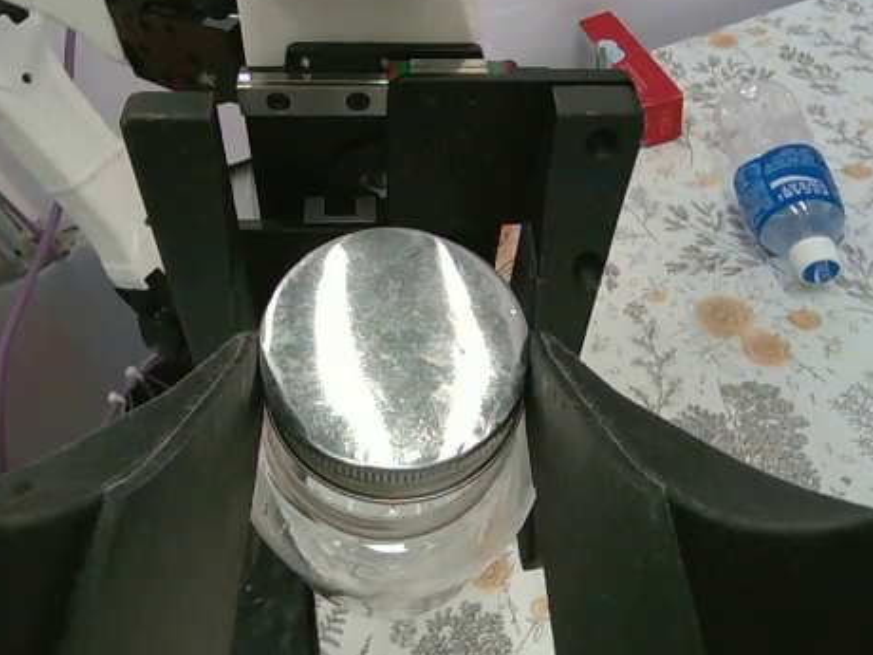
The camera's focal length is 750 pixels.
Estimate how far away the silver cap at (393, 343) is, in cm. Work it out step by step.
Physical size ~ 5.4 cm
Edges: (393, 230), (393, 498)
Apparent size = 498 - 230 = 268 px
Depth = focal length * physical size / apparent size = 750 * 5.4 / 268 = 15.1 cm
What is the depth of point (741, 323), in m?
0.549
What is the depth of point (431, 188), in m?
0.203
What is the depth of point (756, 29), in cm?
81.1
